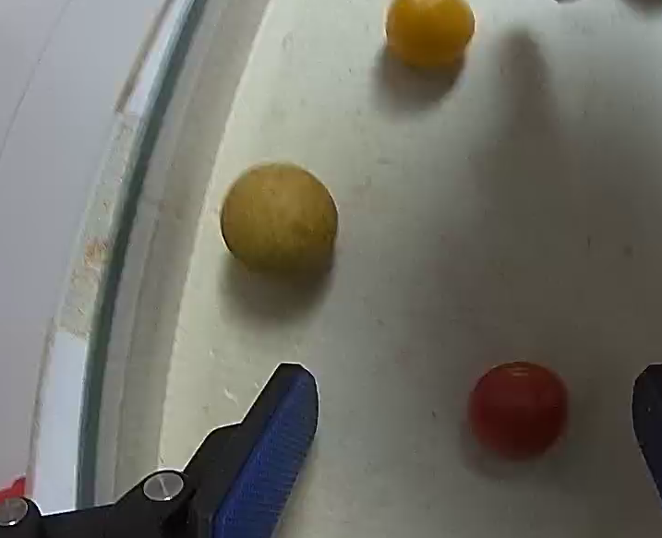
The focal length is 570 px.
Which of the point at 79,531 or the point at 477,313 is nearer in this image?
the point at 79,531

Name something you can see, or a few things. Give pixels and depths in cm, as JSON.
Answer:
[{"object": "white tray", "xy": [655, 167], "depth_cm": 12.3}]

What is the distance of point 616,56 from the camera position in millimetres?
127

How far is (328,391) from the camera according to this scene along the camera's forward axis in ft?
0.446

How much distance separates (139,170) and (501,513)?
0.372ft

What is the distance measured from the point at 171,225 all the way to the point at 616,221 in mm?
108

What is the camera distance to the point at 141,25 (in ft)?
1.920

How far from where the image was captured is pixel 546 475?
122 millimetres

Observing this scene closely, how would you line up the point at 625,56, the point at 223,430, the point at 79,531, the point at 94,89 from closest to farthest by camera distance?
the point at 79,531 → the point at 223,430 → the point at 625,56 → the point at 94,89

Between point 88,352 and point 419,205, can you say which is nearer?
point 88,352

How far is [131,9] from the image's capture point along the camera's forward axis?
0.593 metres

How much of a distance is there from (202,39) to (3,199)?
1.974ft

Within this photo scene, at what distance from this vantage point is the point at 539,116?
13.0cm

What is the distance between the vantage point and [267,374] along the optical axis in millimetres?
140

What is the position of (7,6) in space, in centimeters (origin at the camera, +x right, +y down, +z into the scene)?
(-48.1, -34.1, 65.1)

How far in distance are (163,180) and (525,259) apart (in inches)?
3.41

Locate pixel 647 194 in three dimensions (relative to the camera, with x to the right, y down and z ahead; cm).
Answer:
(7.7, -1.8, 12.3)

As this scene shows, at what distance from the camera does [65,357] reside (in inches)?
6.24
